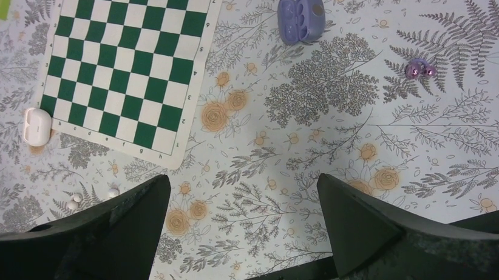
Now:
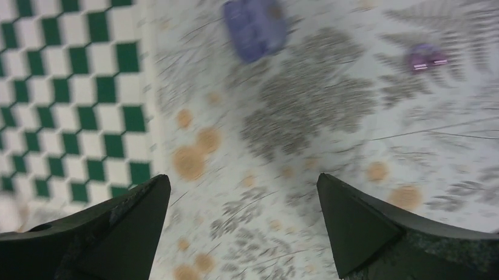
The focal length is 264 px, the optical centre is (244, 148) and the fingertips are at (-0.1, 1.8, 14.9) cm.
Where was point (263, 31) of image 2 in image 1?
[305, 21]
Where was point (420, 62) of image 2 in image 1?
[415, 72]
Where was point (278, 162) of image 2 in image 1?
[290, 129]
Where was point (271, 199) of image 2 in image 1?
[275, 160]
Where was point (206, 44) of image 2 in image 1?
[258, 27]
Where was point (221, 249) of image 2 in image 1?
[218, 199]
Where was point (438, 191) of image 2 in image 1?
[414, 178]
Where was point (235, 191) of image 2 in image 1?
[246, 147]
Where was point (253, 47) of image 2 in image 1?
[295, 32]
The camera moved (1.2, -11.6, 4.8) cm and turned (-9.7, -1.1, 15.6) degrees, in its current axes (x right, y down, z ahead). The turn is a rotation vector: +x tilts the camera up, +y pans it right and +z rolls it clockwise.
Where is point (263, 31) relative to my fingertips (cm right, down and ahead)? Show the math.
Same point in image 1: (305, 21)
Lens distortion: small
With the camera's turn undone = (305, 21) rotated by (9.7, 1.1, -15.6) degrees = (270, -54)
Parallax in y = -54 - 31 = -85 px
Pixels from centre = -54 - 148 = -202 px
Depth = (focal length * move down - pixels from centre * move ahead) / parallax = (264 * (-11.6) - (-202) * 4.8) / (-85) = (-3062.4 - (-969.6)) / (-85) = -2092.8 / (-85) = 24.6 cm
Right of the camera = (x - centre x) * depth / focal length = (263 - 244) * 24.6 / 264 = 1.8 cm
Down from the camera = (y - centre y) * depth / focal length = (31 - 148) * 24.6 / 264 = -10.9 cm
From the fingertips = (right, down, depth) - fingertips = (1.8, -10.9, 24.6) - (-0.1, 1.8, 14.9) = (1.9, -12.7, 9.7) cm
Is that point where the fingertips would close? no
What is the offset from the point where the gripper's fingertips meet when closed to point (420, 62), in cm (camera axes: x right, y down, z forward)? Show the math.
Same point in image 1: (415, 72)
Lens distortion: small
With the camera's turn undone = (415, 72) rotated by (9.7, 1.1, -15.6) degrees = (401, -30)
Parallax in y = -30 - 62 = -92 px
Pixels from centre = -30 - 148 = -178 px
Depth = (focal length * move down - pixels from centre * move ahead) / parallax = (264 * (-11.6) - (-178) * 4.8) / (-92) = (-3062.4 - (-854.4)) / (-92) = -2208 / (-92) = 24.0 cm
Right of the camera: about 16.2 cm
Down from the camera: about -7.9 cm
From the fingertips = (right, down, depth) - fingertips = (16.2, -7.9, 24.0) - (-0.1, 1.8, 14.9) = (16.3, -9.7, 9.1) cm
Is that point where the fingertips would close? no
